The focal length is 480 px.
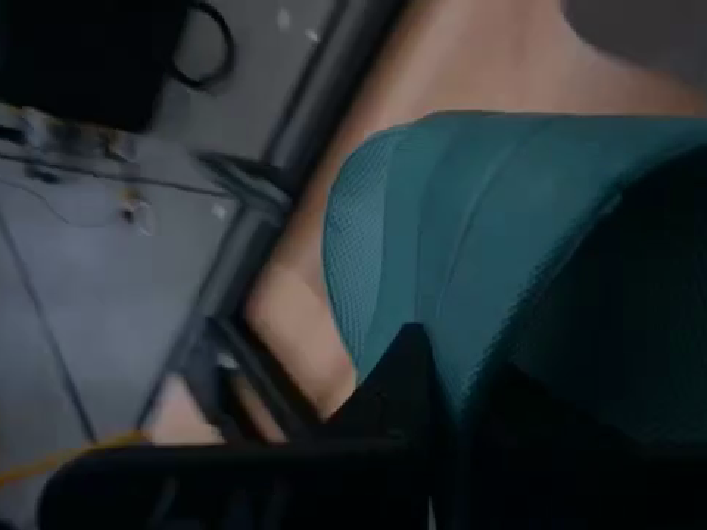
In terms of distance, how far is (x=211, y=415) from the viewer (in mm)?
377

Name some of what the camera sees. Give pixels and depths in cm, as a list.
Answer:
- lighter ribbed rubber [402, 252]: 12.3 cm

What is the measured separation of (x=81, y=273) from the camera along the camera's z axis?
244.4 cm

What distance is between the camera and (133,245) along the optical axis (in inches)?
84.62

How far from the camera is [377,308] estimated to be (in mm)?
131

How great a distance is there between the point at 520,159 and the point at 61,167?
2875 millimetres

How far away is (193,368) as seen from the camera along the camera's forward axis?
393 mm

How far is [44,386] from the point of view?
2657 millimetres

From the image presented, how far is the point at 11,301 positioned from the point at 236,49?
227.0 cm

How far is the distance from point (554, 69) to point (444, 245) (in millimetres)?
187

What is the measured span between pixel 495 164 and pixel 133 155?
232.4cm

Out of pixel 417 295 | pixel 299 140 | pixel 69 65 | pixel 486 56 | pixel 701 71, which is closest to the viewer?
pixel 417 295

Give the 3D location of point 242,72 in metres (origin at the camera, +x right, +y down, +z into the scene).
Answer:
(-0.386, -0.673, 1.707)

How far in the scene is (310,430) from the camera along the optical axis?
317 mm

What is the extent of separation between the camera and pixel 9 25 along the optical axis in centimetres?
157.7

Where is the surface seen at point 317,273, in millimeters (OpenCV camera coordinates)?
(-25, 6, 338)

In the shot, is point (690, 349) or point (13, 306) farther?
point (13, 306)

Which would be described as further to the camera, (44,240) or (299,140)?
(44,240)
